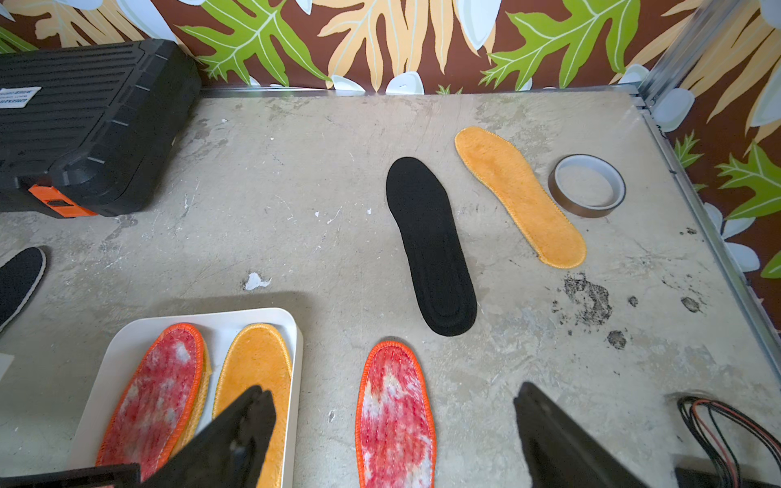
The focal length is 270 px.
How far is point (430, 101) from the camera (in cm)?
46.2
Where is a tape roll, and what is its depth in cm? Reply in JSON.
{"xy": [587, 186], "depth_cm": 36.7}
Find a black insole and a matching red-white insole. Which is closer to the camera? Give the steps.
Black insole: pixel (431, 249), depth ≈ 33.2 cm
Matching red-white insole: pixel (395, 439), depth ≈ 25.1 cm
Depths: 25.1 < 33.2
Closer to the camera: matching red-white insole
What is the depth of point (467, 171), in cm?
39.3
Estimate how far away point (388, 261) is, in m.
0.337
